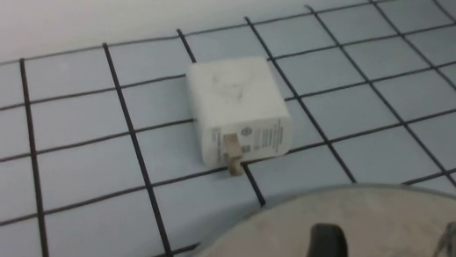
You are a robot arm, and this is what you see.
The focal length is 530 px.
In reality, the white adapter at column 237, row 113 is 4.6 cm wide.
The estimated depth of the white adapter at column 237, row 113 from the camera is 26.0 cm.
